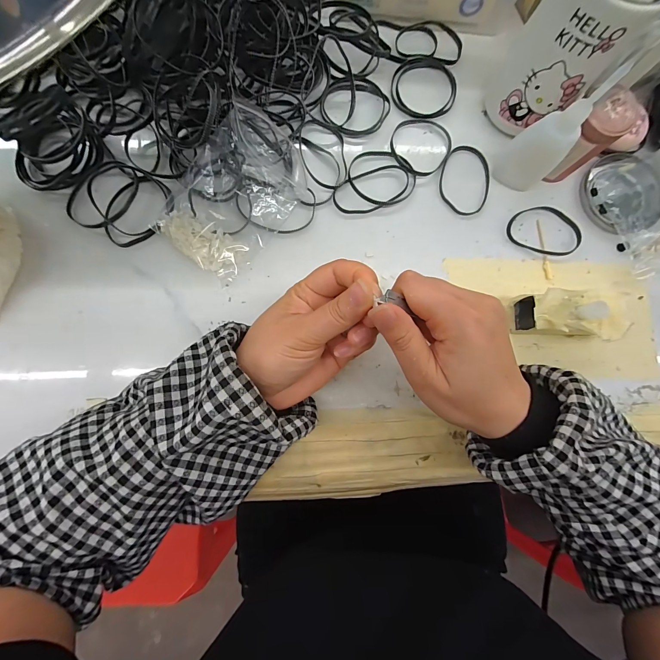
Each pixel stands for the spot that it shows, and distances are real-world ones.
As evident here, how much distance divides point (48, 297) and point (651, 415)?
1.810 ft

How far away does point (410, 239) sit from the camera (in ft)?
0.942

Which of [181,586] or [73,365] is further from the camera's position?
[181,586]

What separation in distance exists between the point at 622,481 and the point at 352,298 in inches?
8.53

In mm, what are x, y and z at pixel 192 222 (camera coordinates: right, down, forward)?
(-121, -94, 267)

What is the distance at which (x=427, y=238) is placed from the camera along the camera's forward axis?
288 millimetres

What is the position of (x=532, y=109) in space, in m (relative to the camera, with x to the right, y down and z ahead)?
(0.177, -0.193, 0.267)

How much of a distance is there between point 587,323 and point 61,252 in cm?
45.4

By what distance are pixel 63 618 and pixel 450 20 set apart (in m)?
0.577

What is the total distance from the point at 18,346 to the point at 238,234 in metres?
0.210

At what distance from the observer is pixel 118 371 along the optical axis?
0.260 m

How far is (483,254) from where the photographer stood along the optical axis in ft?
0.954

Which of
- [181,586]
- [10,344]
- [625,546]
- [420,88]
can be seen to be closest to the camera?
[625,546]

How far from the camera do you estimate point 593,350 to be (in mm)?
283

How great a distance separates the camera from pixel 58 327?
0.864 feet

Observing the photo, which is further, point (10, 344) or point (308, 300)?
point (10, 344)

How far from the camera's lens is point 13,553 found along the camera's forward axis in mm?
182

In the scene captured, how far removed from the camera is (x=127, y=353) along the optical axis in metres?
0.265

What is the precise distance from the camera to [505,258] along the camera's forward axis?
28.9cm

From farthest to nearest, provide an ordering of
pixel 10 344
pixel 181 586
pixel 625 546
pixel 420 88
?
pixel 181 586
pixel 420 88
pixel 10 344
pixel 625 546

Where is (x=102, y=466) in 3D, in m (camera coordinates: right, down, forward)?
(-0.142, 0.086, 0.191)

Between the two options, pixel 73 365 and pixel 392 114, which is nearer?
pixel 73 365

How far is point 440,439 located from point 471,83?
0.347 meters
